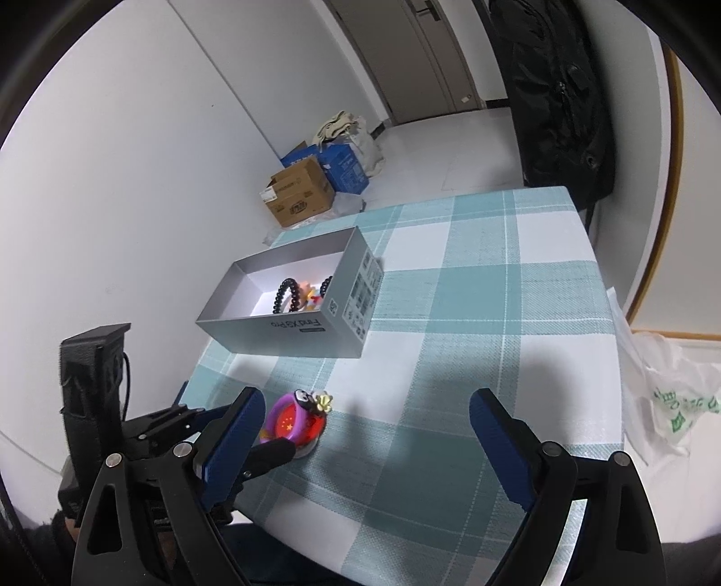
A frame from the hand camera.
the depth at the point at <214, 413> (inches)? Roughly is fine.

8 in.

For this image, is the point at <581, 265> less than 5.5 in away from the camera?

no

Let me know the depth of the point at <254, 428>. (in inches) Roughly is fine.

4 in.

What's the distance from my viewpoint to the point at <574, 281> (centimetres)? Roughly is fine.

Depth: 17 cm.

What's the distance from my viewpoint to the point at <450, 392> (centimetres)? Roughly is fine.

That's 17 cm.

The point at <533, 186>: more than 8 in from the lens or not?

yes

